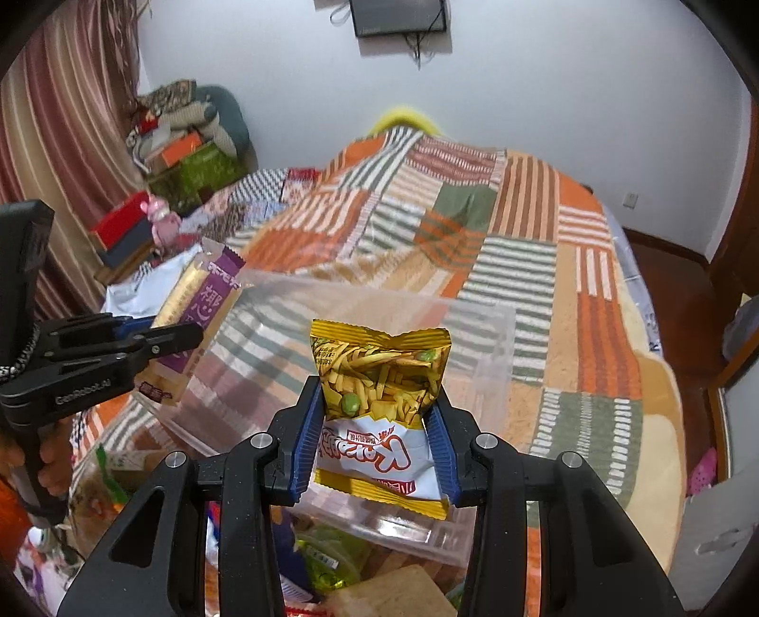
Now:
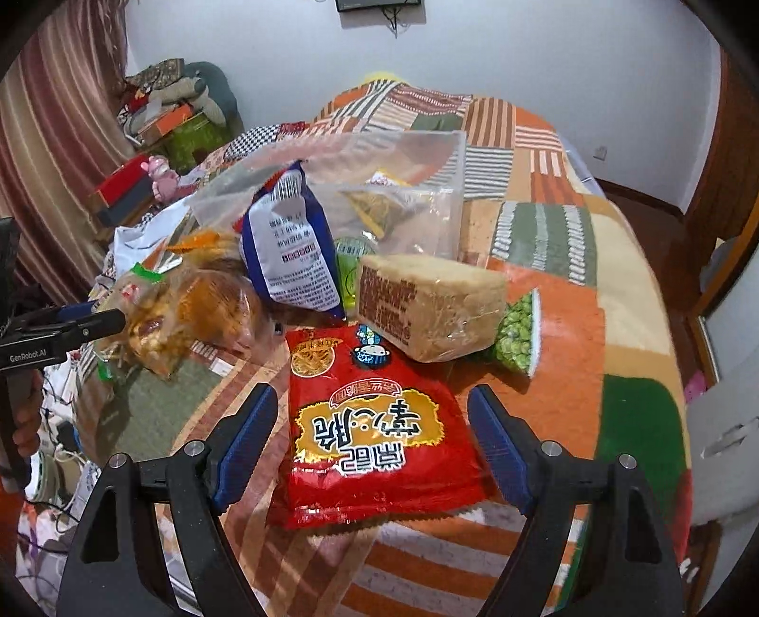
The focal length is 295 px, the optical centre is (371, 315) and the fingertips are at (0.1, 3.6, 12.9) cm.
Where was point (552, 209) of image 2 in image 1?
[601, 403]
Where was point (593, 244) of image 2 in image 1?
[636, 459]
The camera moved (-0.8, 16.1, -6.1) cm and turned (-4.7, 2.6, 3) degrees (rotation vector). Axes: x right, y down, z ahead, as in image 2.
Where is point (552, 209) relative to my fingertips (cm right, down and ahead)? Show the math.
In image 1: (601, 403)
Lens distortion: too large to triangulate
Estimated depth ≈ 24.9 cm
Right of the camera ≈ 18.9 cm
Down from the camera ≈ -11.0 cm
From the fingertips = (right, down, depth) - fingertips = (18.9, -11.0, 24.9) - (0.1, 3.6, 12.9) = (18.8, -14.6, 12.0) cm
Between the fingers? no
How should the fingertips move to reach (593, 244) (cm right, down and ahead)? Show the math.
In image 1: (636, 459)
Lens distortion: too large to triangulate
Estimated depth ≈ 20.6 cm
Right of the camera ≈ 20.3 cm
Down from the camera ≈ -6.4 cm
From the fingertips = (right, down, depth) - fingertips = (20.3, -6.4, 20.6) - (0.1, 3.6, 12.9) = (20.2, -10.0, 7.7) cm
Between the fingers? no
